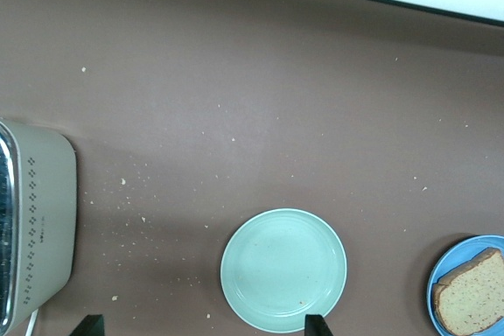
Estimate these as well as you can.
Suppose a robot must pull the toaster, not push it, so it lines up with the image centre. Which side of the toaster should the gripper hold, left or right? right
If this photo were printed on thin paper, held up to a light and viewed from the back, on which side would the toaster be: right or left? right
